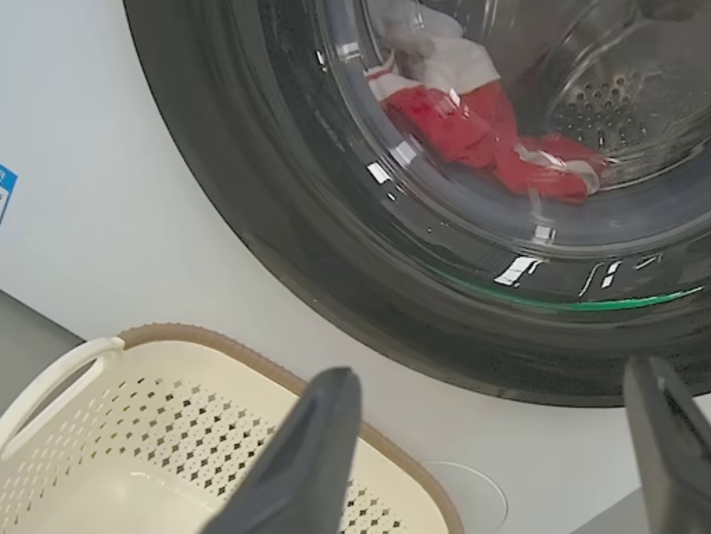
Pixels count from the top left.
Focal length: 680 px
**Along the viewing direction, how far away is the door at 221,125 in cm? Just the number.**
41.3

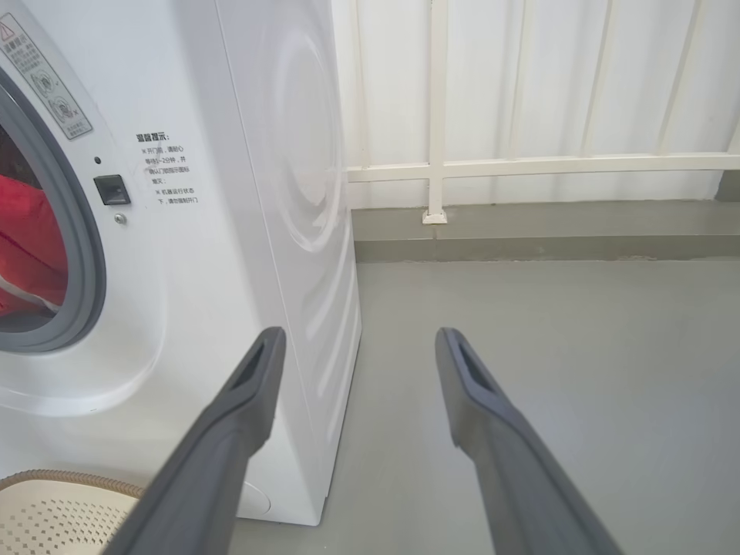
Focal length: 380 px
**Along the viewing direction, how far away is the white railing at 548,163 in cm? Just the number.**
98.4

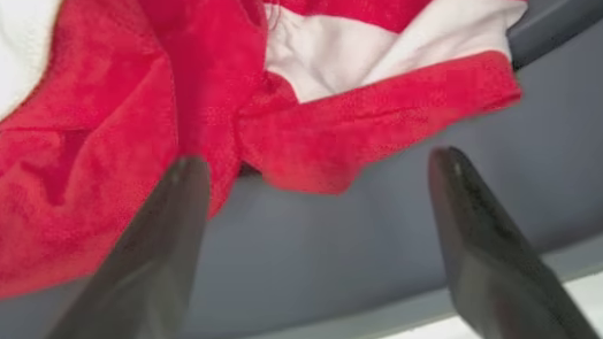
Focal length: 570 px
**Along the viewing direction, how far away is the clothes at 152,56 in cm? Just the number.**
13.6

